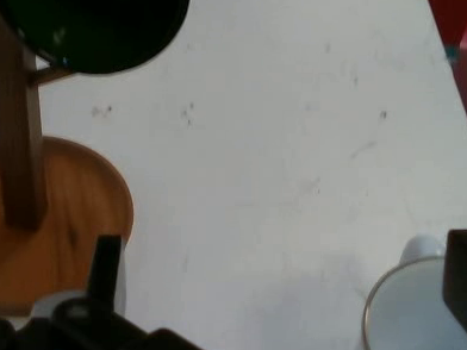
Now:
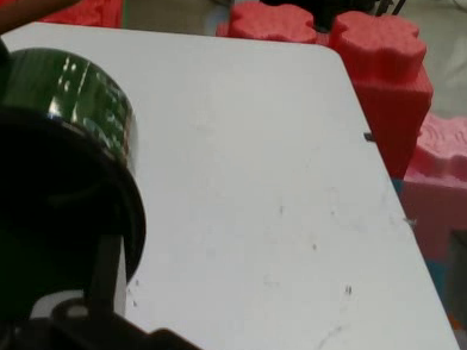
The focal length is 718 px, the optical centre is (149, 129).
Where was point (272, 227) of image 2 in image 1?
[317, 63]
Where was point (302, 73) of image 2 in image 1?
out of view
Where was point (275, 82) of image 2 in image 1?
out of view
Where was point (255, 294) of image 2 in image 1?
[297, 116]
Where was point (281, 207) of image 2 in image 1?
[327, 47]
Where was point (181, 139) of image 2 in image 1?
out of view
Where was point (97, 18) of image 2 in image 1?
out of view
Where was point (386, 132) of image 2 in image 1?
out of view
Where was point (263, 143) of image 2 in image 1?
out of view
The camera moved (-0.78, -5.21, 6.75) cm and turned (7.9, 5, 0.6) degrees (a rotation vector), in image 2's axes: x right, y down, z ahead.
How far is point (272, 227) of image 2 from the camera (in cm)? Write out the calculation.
Same point in image 1: (317, 63)
Lens distortion: small
Corrected for the turn = (317, 63) rotated by (-7.9, -5, -0.6) degrees = (251, 161)
Parallax in y = 161 - 227 = -66 px
Pixels from centre = 161 - 129 = 32 px
Depth = (focal length * move down - pixels from centre * move ahead) / parallax = (718 * (-5.21) - 32 * 6.75) / (-66) = (-3740.78 - 216) / (-66) = -3956.78 / (-66) = 60.0 cm
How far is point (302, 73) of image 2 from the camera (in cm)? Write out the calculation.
Same point in image 1: out of view, so can't triangulate
Estimated depth ~ 81.8 cm
